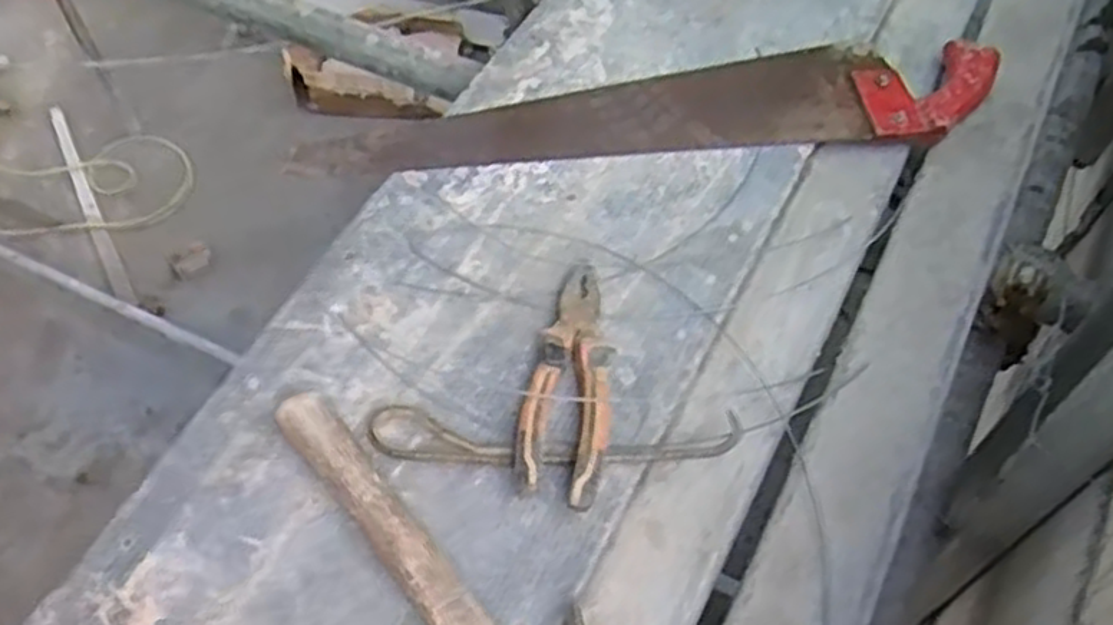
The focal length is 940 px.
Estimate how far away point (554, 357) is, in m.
0.640
